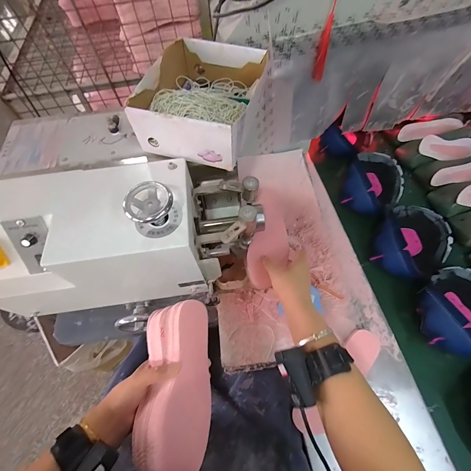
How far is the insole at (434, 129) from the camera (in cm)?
82.3
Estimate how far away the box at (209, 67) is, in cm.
48.0
